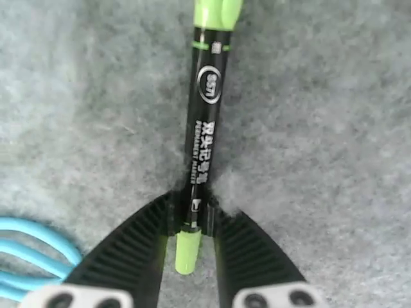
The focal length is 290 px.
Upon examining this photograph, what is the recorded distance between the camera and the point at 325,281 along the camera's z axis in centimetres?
13.7

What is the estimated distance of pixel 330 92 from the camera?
9.7cm

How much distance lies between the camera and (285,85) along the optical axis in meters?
0.10

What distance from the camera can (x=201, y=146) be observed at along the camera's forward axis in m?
0.10

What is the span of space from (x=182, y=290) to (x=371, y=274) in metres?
0.09

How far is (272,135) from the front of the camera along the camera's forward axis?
104 mm

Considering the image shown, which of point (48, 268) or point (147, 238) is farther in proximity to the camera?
point (48, 268)

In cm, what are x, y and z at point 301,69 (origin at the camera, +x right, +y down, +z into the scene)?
(3.2, -2.6, 9.4)

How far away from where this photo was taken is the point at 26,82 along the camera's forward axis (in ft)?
0.33

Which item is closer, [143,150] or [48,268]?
[143,150]

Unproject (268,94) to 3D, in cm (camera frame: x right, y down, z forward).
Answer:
(2.2, -1.9, 9.8)

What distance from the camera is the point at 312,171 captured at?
11.1 centimetres

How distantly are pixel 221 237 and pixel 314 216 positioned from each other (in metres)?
0.04

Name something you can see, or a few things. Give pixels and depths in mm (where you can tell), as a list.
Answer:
- black marker (204, 128): 93 mm
- cord (29, 253)

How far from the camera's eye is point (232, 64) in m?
0.09

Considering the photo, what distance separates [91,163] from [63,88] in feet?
0.10

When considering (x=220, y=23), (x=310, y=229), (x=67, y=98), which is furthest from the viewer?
(x=310, y=229)

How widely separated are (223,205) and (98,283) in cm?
5.4
